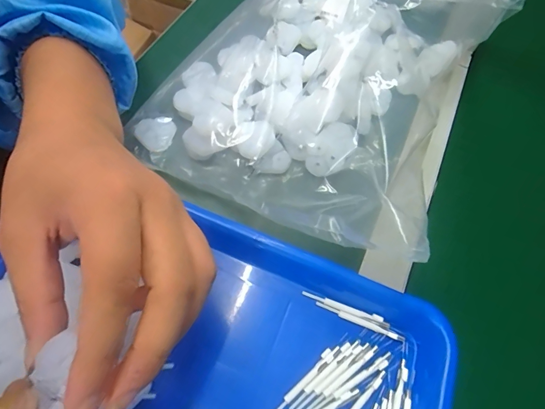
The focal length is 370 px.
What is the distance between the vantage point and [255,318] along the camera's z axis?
293 mm

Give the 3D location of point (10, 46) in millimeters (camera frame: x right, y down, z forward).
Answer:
(-176, -106, 242)

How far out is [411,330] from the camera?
0.943 ft

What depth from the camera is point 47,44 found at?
23.8 cm

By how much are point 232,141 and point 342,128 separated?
0.111 m

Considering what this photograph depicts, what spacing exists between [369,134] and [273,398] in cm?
24.1

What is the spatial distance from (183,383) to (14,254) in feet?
0.492

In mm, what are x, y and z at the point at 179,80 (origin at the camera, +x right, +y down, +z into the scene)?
(-98, -132, 383)

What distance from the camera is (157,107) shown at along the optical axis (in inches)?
14.27

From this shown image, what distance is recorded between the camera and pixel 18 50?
0.249m

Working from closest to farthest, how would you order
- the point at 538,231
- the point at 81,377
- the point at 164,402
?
the point at 81,377 < the point at 164,402 < the point at 538,231

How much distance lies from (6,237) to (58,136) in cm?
5.5

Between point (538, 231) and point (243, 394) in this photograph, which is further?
point (538, 231)

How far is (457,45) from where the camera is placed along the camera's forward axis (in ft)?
1.286

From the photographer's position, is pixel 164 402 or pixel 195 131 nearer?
pixel 164 402

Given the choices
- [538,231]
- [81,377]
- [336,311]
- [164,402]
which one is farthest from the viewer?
[538,231]

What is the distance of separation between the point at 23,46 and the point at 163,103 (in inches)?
5.29

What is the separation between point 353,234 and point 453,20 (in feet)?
1.079

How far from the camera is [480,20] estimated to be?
38.7 cm

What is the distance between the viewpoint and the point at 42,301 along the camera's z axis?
17.5cm

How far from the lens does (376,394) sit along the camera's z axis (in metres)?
0.273

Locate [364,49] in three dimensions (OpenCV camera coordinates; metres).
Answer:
(0.101, -0.170, 0.391)
